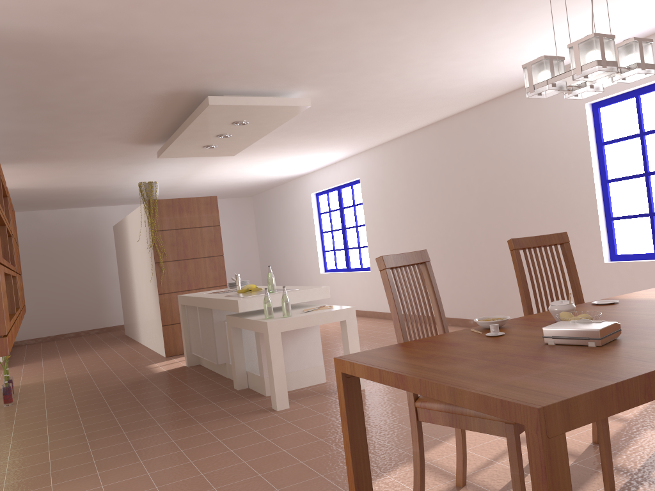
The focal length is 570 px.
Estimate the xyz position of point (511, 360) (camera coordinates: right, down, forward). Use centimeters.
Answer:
(52, 33, 160)

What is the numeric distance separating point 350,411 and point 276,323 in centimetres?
223

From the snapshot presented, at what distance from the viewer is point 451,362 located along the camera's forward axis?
166 cm

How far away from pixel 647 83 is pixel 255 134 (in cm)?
352

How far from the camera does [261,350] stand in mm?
4549

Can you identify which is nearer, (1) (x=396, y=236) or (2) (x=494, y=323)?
(2) (x=494, y=323)

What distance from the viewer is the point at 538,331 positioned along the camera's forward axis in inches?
78.6

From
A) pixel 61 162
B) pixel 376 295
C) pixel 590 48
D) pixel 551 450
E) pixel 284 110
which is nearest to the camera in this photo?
pixel 551 450

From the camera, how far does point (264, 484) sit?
278 centimetres

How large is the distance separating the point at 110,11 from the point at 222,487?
2.52m

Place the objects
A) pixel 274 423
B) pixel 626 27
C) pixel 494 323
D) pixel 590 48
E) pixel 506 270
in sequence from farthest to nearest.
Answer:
pixel 506 270 > pixel 626 27 > pixel 274 423 > pixel 494 323 > pixel 590 48

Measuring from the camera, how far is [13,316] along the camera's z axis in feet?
11.7

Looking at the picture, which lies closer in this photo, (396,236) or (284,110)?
(284,110)

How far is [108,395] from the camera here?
5.29 meters

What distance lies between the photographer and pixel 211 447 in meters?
3.44

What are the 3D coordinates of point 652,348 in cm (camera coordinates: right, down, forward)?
(89, 28, 155)

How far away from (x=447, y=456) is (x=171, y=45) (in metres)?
2.89

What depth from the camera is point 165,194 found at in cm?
1066

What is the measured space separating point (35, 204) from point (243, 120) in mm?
6561

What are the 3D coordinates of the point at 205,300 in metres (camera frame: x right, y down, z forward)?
(-1.16, 0.52, 5.36)

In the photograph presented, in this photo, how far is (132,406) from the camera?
15.6ft

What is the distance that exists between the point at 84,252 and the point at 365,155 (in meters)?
6.18

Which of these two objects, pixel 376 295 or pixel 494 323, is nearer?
pixel 494 323
